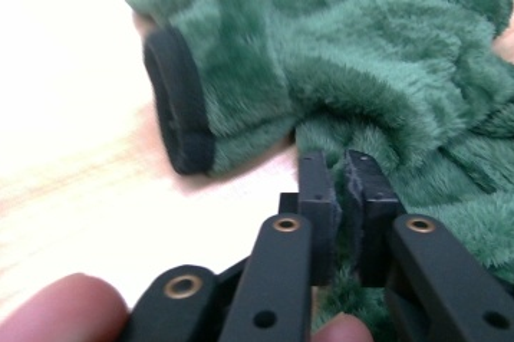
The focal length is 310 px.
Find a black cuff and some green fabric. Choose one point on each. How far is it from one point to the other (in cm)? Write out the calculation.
Black cuff: pixel (190, 140), depth ≈ 10.4 cm
Green fabric: pixel (375, 75), depth ≈ 11.5 cm
Gap across the image ≈ 6.9 cm
Depth gap = 11.5 - 10.4 = 1.1 cm
Straight-line distance = sqrt(gap across the image^2 + depth gap^2) = sqrt(6.9^2 + 1.1^2) = 7.0 cm
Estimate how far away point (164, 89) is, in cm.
10.4
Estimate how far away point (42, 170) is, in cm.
11.0
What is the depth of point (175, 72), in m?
0.097
